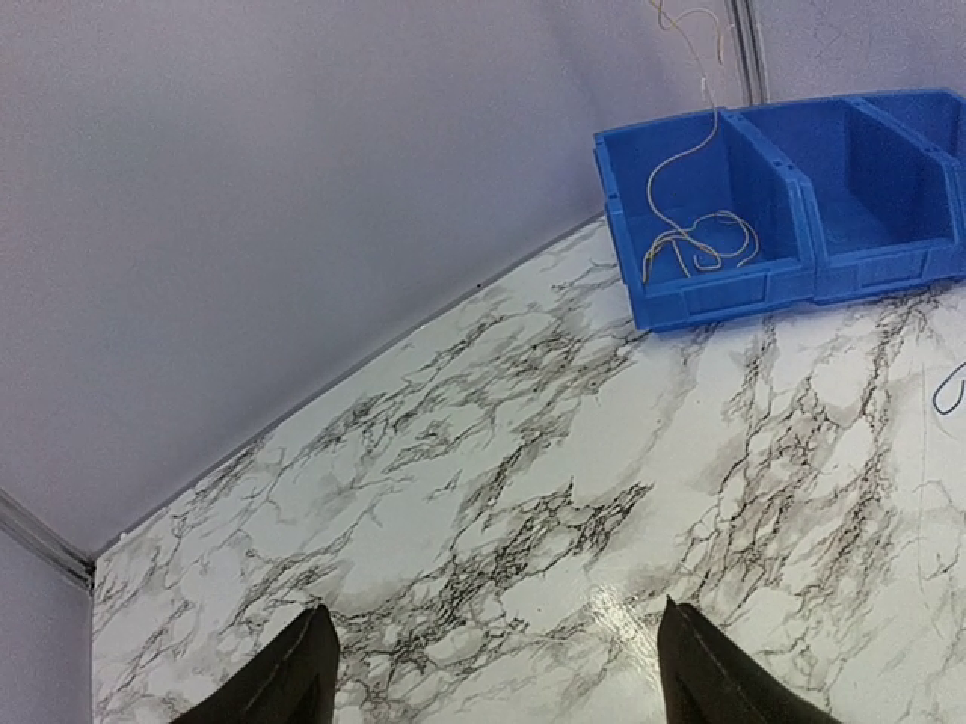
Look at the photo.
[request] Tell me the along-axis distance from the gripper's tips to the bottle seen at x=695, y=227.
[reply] Not in this picture.
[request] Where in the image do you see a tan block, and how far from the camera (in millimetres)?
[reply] Not in frame.
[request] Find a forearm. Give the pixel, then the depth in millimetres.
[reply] Forearm not found.
